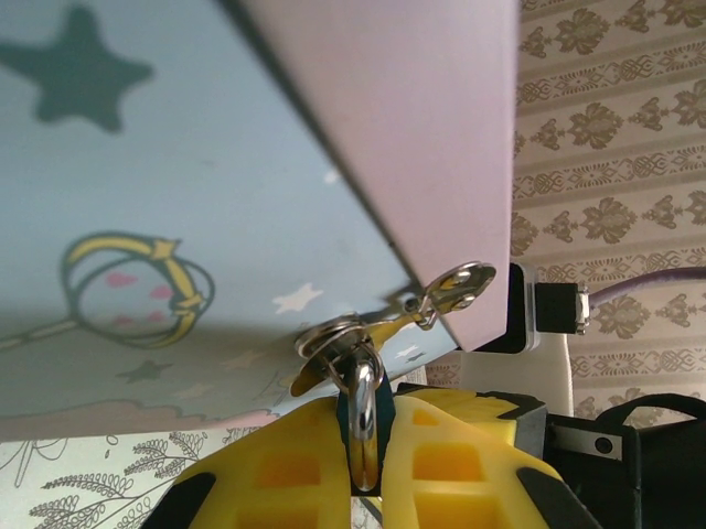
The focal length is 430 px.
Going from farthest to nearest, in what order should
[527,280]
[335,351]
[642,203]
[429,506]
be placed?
[642,203]
[527,280]
[335,351]
[429,506]

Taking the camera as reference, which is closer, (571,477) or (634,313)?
(571,477)

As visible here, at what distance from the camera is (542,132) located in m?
0.65

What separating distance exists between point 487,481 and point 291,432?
0.03 metres

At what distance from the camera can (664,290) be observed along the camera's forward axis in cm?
60.9

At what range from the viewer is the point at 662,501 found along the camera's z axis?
0.20m

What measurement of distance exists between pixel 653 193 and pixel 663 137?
0.262 feet

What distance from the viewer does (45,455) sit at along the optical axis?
11.0cm

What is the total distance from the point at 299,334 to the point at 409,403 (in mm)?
28

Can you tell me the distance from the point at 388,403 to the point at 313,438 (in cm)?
1.7

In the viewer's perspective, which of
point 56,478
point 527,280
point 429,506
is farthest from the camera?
point 527,280

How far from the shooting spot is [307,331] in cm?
7.8

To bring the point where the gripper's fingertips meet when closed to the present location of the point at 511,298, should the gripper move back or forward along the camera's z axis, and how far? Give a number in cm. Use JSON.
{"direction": "forward", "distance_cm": 10.1}

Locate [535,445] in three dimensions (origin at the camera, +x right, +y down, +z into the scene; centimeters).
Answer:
(6.1, 6.1, 14.5)

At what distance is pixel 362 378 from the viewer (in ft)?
0.23

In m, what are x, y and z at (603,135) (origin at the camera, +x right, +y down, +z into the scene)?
(0.363, -0.191, 0.625)

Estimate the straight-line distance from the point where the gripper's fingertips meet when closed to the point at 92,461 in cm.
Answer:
8.5

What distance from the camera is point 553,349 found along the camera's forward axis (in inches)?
7.56

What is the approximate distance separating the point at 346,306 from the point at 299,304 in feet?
0.04

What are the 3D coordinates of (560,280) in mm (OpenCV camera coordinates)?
(308, 23, 646)

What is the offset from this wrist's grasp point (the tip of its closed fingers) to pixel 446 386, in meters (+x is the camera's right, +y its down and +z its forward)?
(0.141, 0.160, 0.594)

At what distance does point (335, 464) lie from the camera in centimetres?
6.6

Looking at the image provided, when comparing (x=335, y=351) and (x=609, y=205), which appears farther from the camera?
(x=609, y=205)

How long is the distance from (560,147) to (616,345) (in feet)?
1.00

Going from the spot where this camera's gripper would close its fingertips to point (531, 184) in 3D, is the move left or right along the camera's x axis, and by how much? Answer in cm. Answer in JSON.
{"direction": "right", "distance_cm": 26.5}

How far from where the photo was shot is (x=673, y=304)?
606mm

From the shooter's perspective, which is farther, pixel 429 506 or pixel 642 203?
pixel 642 203
